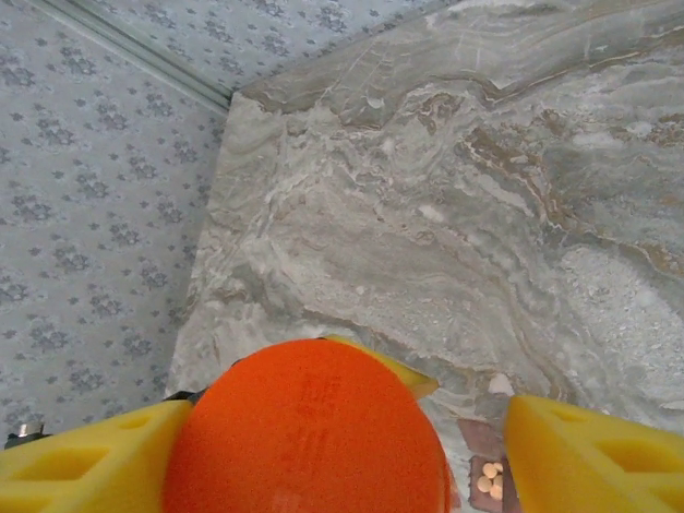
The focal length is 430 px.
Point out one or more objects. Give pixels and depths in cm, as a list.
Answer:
- orange cap [307, 421]: 7.4 cm

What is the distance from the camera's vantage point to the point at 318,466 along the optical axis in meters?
0.07

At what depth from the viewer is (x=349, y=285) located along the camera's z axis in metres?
0.49

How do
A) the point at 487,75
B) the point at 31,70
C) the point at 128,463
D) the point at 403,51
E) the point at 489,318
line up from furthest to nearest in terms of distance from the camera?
1. the point at 31,70
2. the point at 403,51
3. the point at 487,75
4. the point at 489,318
5. the point at 128,463

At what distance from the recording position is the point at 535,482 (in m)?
0.08

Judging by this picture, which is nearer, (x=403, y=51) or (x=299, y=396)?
(x=299, y=396)

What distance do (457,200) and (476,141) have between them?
0.207ft

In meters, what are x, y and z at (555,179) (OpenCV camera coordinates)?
(0.186, -0.067, 0.367)

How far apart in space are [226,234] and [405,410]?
633mm

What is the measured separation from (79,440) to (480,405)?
34.5cm

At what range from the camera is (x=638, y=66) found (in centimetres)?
34.6

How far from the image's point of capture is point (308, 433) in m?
0.07

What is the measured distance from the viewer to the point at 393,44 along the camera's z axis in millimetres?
538

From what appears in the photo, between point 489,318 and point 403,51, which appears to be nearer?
point 489,318

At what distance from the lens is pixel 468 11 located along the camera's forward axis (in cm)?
47.4

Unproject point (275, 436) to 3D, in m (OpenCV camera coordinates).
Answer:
(-0.011, 0.031, 0.073)

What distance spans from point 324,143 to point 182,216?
33.8cm

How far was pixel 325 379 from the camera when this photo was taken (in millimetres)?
77
